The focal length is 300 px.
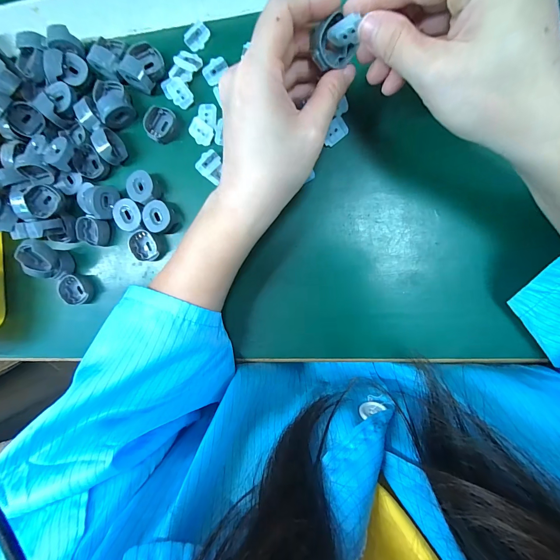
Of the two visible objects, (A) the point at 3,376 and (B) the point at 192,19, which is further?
(A) the point at 3,376

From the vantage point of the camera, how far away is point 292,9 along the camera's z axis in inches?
6.25

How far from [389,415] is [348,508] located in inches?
2.58

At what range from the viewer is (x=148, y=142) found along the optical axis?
0.28 metres

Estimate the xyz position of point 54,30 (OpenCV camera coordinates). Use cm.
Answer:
(-19.5, -21.5, 25.8)

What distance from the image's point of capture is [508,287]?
23.0cm

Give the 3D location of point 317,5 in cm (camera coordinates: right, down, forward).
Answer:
(2.1, -15.2, 16.6)

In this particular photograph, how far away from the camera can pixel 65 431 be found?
0.20 metres

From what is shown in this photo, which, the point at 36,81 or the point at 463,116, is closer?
the point at 463,116

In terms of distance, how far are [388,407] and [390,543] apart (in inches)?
2.92

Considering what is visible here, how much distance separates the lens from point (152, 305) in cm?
21.3

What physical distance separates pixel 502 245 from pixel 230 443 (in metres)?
0.25

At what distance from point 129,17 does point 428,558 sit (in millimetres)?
452

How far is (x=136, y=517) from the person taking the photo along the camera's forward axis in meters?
0.16

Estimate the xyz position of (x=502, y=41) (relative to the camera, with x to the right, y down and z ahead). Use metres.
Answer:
(0.099, -0.105, 0.132)

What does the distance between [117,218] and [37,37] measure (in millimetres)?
169

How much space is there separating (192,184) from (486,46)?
0.744ft

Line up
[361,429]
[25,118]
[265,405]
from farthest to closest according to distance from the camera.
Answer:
[25,118] → [265,405] → [361,429]

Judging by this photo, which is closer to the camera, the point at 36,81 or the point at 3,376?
the point at 36,81

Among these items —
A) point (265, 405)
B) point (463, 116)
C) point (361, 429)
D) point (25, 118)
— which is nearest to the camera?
point (463, 116)

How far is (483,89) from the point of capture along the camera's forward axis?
0.14 metres

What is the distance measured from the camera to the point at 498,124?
14.9 cm

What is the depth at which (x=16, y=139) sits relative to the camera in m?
0.28
